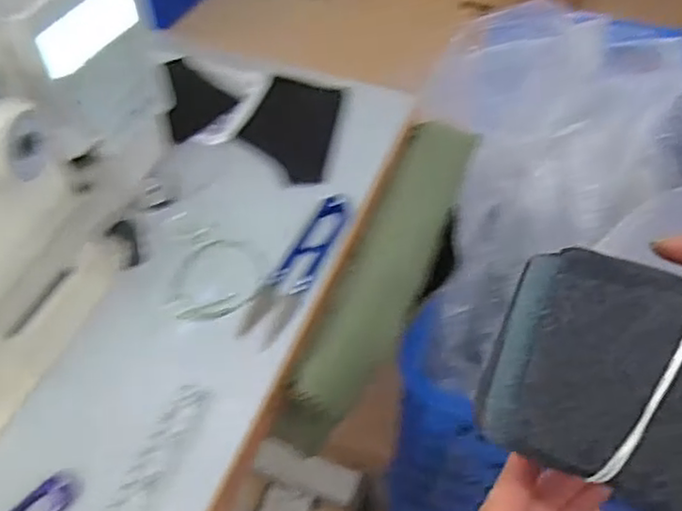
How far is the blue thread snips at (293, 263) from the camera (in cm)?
43.0
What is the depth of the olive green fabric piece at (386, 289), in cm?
46.4
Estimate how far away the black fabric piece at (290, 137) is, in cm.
51.0
